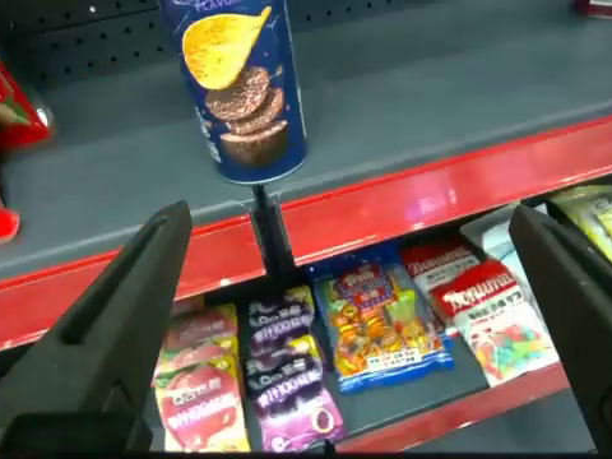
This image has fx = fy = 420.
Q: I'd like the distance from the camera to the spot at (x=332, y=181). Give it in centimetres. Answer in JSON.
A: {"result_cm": 26.1}
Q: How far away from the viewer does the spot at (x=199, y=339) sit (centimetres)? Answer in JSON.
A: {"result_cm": 63.8}
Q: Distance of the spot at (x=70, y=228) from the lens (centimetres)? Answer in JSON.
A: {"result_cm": 26.5}
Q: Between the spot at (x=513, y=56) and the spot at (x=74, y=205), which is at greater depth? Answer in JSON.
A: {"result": "spot at (x=513, y=56)"}
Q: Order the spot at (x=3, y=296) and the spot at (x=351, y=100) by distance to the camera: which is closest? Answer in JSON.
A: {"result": "spot at (x=3, y=296)"}
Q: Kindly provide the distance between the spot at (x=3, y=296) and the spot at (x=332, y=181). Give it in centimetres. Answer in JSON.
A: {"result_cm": 20.3}
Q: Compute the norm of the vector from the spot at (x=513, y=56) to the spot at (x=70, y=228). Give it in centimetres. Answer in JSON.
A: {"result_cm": 37.4}
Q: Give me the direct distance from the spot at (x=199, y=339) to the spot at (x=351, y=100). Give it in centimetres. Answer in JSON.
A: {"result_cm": 44.9}
